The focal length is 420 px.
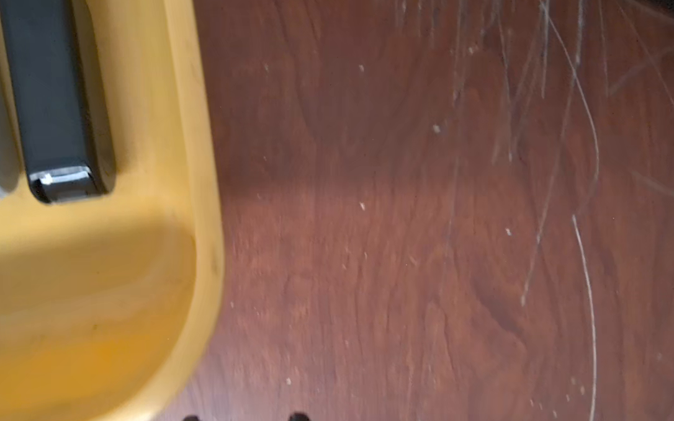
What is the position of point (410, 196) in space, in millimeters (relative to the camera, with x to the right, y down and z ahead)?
(31, -6, 201)

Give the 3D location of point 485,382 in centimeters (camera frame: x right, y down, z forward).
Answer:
(6.5, 7.4, 21.2)

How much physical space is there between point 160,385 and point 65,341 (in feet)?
0.283

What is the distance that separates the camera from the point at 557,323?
0.220 m

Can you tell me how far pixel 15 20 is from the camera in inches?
5.50

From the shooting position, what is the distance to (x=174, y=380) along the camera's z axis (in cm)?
11.1

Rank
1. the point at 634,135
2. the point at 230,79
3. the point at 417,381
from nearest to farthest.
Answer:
the point at 230,79 < the point at 417,381 < the point at 634,135

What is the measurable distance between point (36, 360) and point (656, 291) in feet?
0.925

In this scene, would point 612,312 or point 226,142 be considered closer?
point 226,142

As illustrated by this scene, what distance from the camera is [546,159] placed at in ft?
0.708

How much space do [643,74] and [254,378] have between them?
0.222 m

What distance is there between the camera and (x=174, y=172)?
175 mm

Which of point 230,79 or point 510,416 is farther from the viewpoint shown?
point 510,416

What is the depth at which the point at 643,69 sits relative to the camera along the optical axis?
22.5 cm

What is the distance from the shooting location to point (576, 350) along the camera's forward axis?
0.729ft

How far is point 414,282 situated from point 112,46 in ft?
0.554

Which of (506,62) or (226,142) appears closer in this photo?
(226,142)

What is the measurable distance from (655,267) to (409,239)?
117 mm

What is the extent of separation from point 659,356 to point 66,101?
286mm

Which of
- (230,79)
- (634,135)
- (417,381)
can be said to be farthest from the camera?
(634,135)

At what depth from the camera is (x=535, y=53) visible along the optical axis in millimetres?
213

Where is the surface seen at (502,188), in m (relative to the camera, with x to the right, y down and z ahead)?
(0.073, -0.010, 0.211)

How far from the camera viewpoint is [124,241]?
17.1 centimetres
